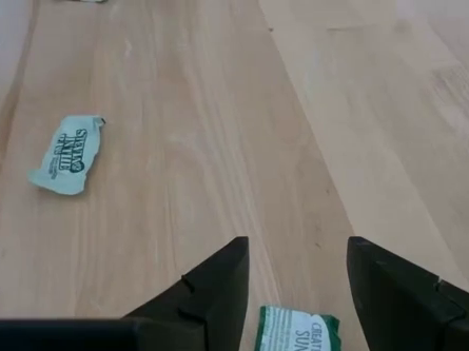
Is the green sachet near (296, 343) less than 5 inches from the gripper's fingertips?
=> yes
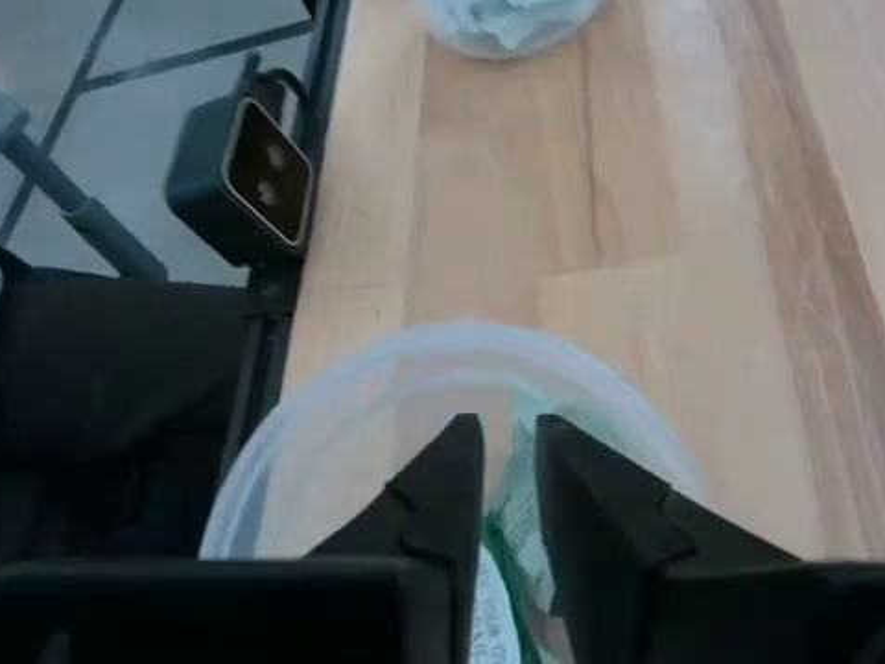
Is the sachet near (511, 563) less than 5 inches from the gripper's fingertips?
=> yes
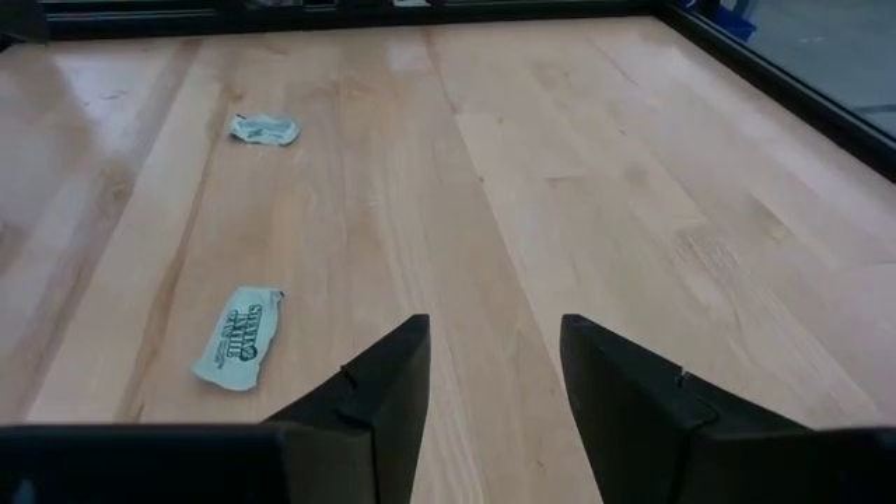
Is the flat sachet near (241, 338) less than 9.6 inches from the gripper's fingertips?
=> yes
